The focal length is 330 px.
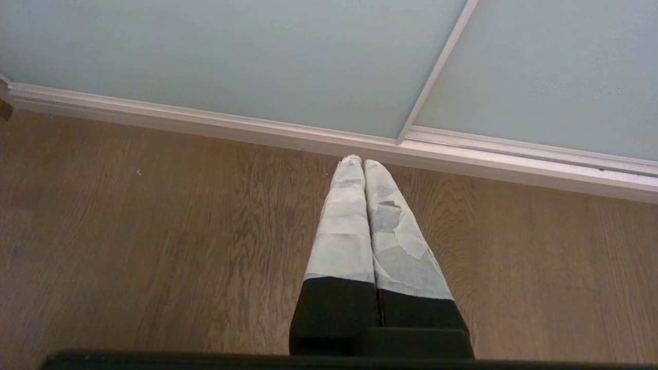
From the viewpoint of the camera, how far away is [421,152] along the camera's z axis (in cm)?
76.1

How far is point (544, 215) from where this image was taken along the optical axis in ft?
2.694

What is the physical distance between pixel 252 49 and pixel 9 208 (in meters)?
0.659

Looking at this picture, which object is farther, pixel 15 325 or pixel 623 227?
pixel 623 227

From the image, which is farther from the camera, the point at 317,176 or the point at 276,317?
the point at 317,176

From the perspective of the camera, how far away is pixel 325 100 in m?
0.646

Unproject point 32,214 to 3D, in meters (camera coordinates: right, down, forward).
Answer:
(-0.654, 0.060, 0.707)

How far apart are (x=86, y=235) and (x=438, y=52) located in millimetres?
785

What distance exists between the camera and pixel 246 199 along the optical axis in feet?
2.506

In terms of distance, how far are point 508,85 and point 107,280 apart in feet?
2.779

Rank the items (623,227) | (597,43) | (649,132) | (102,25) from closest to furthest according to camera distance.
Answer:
(597,43) → (102,25) → (649,132) → (623,227)

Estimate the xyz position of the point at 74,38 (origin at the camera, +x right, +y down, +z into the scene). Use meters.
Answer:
(-0.445, -0.258, 0.561)

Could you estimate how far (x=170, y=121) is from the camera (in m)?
0.776

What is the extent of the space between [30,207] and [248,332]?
55.6 cm

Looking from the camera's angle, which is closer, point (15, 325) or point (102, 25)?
point (102, 25)

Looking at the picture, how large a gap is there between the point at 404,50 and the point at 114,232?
694mm

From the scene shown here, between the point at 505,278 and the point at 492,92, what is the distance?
445mm

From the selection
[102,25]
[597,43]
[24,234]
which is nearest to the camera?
[597,43]

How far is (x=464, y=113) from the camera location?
23.98 inches

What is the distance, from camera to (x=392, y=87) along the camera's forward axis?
1.896ft

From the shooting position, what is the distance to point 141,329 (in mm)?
650

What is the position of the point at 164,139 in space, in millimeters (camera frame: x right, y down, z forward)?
(-407, -117, 797)

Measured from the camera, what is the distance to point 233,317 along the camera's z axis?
674mm
